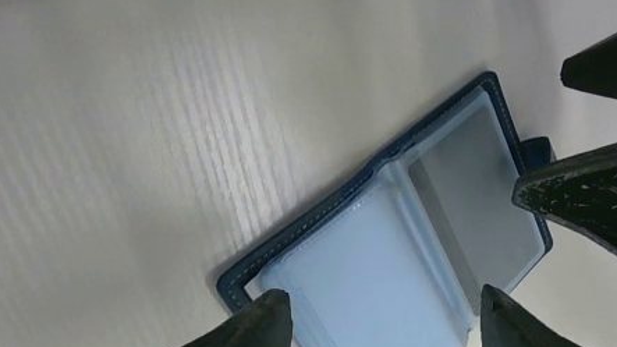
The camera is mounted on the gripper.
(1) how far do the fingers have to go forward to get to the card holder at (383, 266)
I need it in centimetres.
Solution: 5.1 centimetres
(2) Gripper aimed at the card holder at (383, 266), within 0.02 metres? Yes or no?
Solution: No
